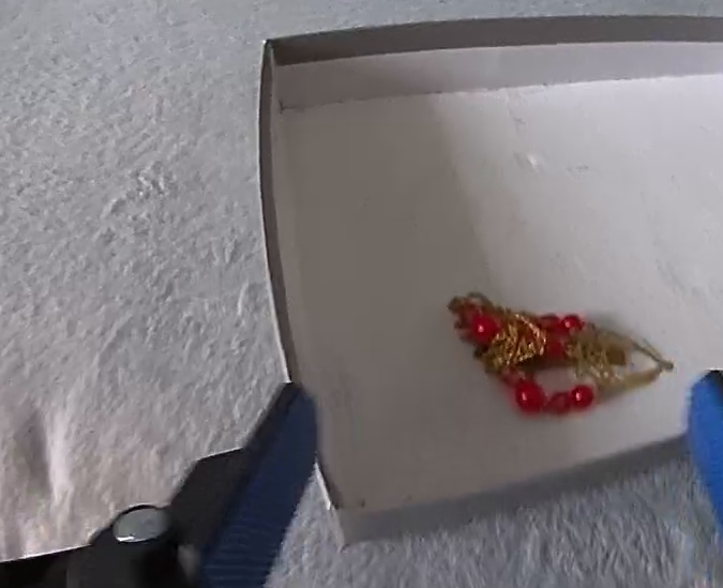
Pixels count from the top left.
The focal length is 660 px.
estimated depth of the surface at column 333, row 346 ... 21.2 centimetres
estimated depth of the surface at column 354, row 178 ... 25.4 centimetres
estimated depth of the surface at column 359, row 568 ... 17.5 centimetres
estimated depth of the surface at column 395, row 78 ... 27.3 centimetres
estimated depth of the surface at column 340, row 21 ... 32.6 centimetres
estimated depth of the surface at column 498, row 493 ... 15.5 centimetres
